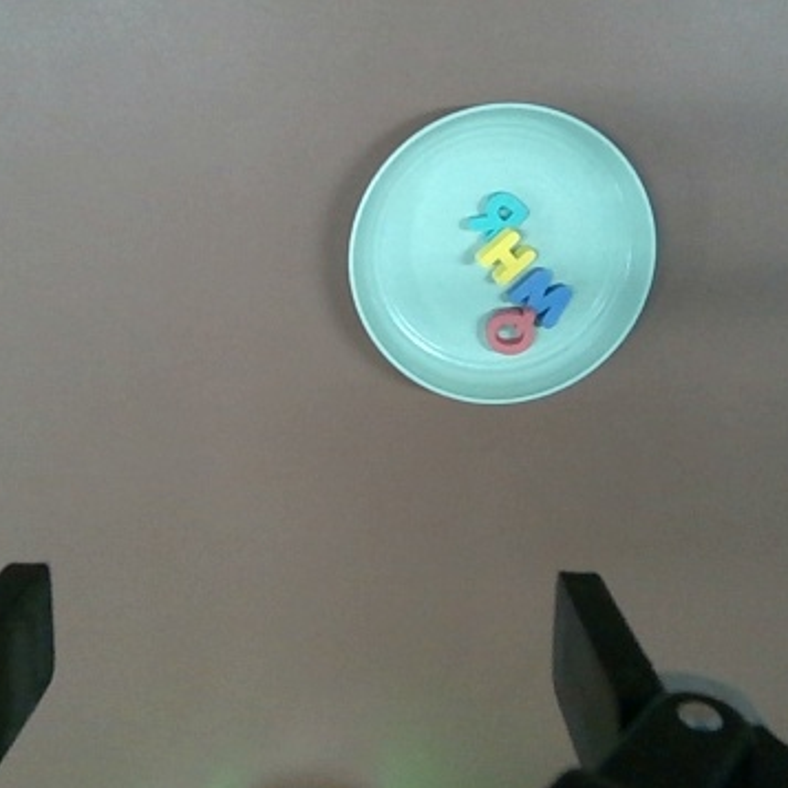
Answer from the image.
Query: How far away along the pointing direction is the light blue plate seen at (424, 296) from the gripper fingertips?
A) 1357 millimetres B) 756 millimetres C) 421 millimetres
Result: C) 421 millimetres
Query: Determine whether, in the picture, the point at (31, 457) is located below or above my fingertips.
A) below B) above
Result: B) above
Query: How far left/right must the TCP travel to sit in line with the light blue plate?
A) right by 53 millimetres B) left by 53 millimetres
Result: A) right by 53 millimetres
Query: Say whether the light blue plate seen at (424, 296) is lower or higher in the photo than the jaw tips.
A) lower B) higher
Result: B) higher
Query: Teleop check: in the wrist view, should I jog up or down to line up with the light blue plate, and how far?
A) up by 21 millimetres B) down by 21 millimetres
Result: A) up by 21 millimetres
